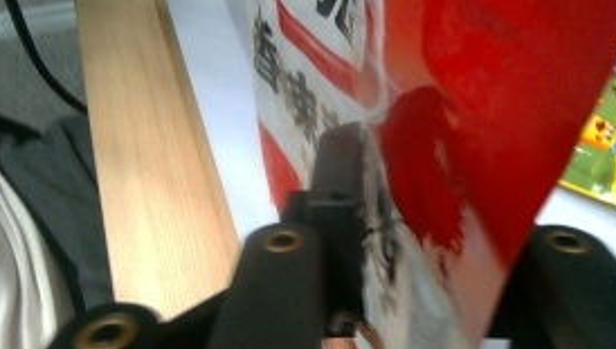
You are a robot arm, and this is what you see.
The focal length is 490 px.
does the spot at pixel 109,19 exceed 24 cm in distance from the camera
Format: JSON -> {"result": true}
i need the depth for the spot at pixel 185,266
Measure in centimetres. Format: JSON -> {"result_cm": 30.2}
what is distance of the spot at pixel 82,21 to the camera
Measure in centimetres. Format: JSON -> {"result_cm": 41.1}
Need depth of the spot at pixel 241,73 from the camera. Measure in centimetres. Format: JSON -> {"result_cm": 35.4}
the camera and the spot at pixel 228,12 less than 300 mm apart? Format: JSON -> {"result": false}
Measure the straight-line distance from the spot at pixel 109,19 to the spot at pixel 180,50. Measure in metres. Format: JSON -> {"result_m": 0.077}
